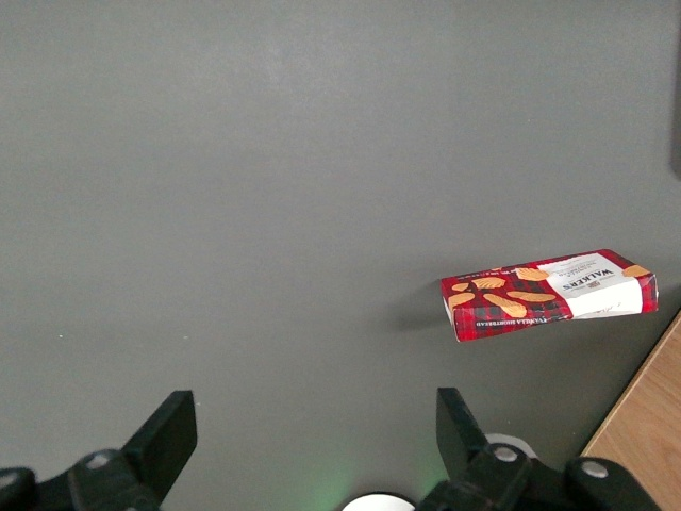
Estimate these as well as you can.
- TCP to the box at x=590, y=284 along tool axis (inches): 11.3
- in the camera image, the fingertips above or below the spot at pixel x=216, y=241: below
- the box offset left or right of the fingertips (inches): 11.2 right
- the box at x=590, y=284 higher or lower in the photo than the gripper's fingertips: higher
